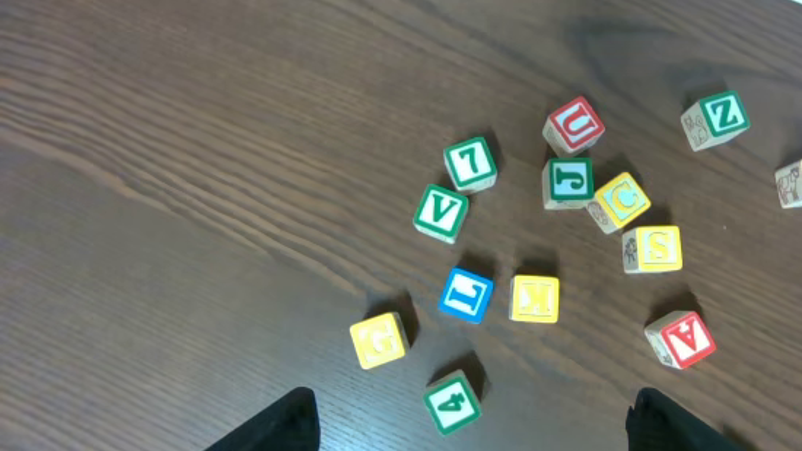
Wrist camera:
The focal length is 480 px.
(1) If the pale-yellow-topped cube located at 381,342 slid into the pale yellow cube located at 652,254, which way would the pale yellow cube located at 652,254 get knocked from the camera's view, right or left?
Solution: Right.
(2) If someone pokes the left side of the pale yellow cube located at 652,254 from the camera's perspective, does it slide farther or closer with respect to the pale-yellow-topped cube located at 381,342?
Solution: Farther.
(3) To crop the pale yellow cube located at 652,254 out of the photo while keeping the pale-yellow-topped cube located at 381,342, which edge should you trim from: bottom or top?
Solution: Top.
